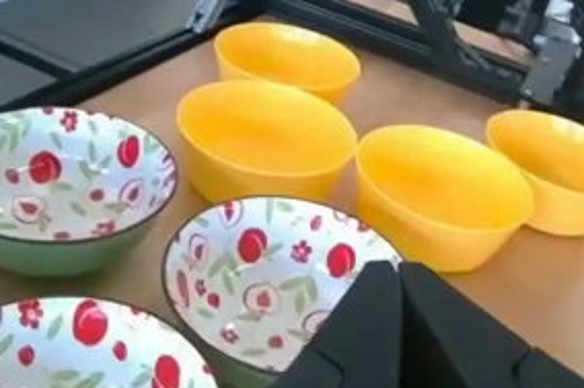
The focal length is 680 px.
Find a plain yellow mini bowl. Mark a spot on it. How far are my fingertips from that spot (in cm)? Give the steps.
Where the fingertips would meet: pixel (385, 301), depth ≈ 10.9 cm
Plain yellow mini bowl: pixel (270, 52), depth ≈ 63.8 cm
Forward = object depth - fingertip depth = 63.8 - 10.9 = 52.9 cm
Right of the fingertips ≈ -5.7 cm
Down from the fingertips ≈ -14.5 cm
Total distance = sqrt(forward^2 + right^2 + down^2) = sqrt(52.9^2 + (-5.7)^2 + (-14.5)^2) = 55.1 cm
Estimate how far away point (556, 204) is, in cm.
49.9
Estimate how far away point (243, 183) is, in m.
0.447
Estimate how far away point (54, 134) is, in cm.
43.2
